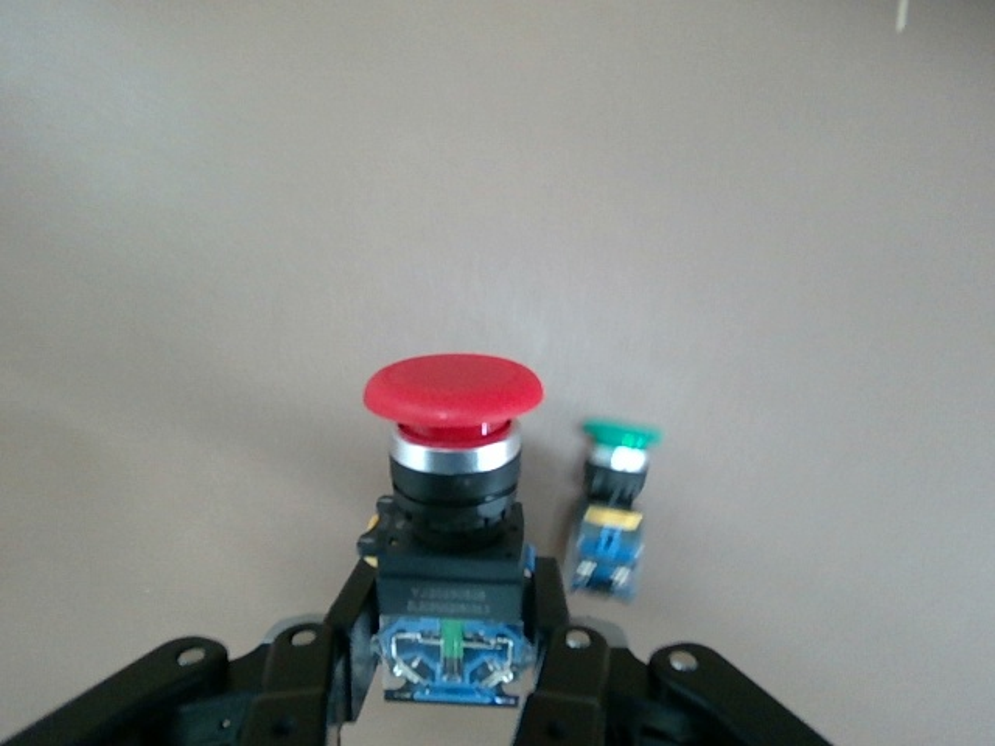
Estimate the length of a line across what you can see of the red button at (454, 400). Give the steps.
True size ≈ 3.6 cm
Edge pixels: (366, 400), (538, 400)
Size in the image = 538 − 366 = 172 px
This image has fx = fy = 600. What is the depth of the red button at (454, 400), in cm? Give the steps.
Distance = focal length × true size / size in the image = 600 × 3.6 / 172 = 12.6 cm
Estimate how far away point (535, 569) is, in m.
0.147
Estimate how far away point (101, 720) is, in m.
0.095
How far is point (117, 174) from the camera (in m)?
0.322
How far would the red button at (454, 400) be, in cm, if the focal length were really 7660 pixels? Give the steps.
Distance = focal length × true size / size in the image = 7660 × 3.6 / 172 = 160.3 cm
